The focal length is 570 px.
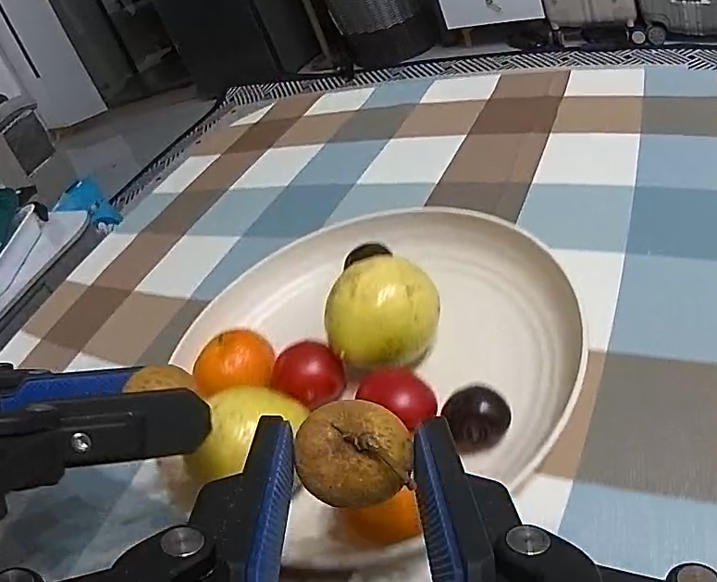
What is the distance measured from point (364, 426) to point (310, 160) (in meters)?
0.371

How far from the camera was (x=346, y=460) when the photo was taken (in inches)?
4.67

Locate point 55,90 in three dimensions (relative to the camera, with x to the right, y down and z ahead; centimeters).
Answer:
(-182.6, -122.2, 293.9)

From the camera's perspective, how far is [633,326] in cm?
23.2

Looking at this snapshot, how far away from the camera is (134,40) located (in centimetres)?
252.8

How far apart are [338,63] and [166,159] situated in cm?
75.1

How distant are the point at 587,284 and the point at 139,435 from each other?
0.211 meters

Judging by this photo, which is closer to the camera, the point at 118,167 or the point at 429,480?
the point at 429,480

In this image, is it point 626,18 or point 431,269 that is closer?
point 431,269

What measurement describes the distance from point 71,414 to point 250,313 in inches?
7.10

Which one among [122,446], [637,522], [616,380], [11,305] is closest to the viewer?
[122,446]

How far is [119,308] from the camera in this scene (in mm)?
388

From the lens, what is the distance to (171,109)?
8.307ft

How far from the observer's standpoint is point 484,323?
0.256 metres

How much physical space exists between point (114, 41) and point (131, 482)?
2.934 metres

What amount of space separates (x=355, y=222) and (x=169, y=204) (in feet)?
0.830

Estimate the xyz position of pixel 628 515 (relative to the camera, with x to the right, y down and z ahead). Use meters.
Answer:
(0.094, 0.078, 0.171)

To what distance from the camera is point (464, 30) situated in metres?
1.775

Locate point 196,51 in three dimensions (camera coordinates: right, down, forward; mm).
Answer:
(-697, -1038, 2236)

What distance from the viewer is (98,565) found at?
22.3 cm

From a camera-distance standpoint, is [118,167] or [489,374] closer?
[489,374]

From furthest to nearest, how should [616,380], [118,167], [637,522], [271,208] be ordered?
[118,167] → [271,208] → [616,380] → [637,522]

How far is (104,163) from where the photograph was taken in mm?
2327
